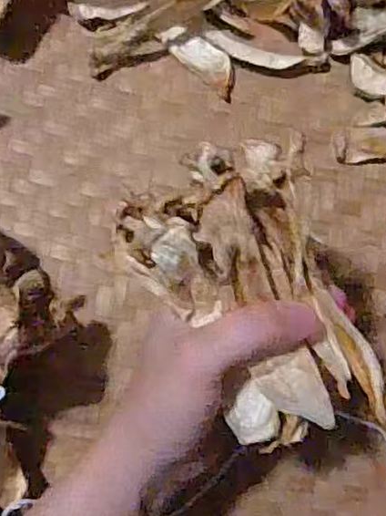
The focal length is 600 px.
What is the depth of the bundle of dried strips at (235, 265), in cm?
27.4
